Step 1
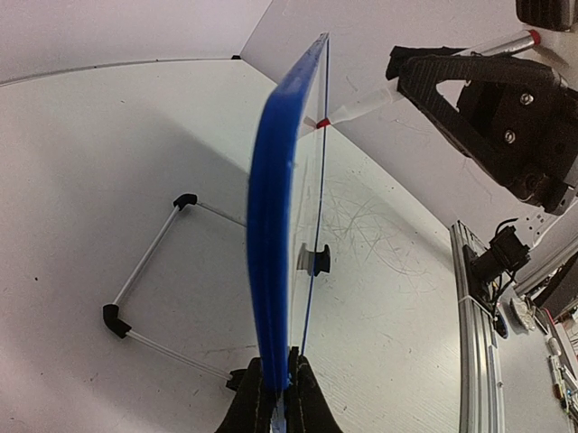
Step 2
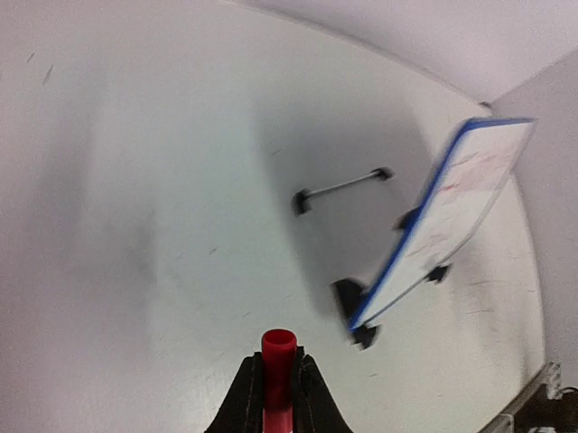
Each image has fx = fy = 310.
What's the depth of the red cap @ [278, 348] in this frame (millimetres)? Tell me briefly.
The depth is 87 mm.

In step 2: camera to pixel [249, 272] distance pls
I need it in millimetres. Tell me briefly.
It's about 275 mm away.

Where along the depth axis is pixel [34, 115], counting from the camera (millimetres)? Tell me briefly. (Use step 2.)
Its depth is about 225 mm.

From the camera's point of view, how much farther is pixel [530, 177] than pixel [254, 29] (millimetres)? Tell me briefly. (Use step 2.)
About 236 mm.

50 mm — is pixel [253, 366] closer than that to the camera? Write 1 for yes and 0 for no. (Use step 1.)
0

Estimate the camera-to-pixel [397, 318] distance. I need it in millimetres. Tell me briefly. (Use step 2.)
335 mm.

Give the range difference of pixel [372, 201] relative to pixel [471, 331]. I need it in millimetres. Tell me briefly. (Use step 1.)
134 mm behind.

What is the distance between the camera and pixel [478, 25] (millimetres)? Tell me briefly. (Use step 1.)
517 mm, roughly.

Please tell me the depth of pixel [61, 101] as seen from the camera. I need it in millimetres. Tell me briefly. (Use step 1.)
Around 298 mm.

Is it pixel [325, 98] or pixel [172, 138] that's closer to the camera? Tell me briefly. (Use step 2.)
Pixel [172, 138] sits closer.

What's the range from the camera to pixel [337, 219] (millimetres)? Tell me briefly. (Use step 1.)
The camera is 443 mm from pixel [337, 219].

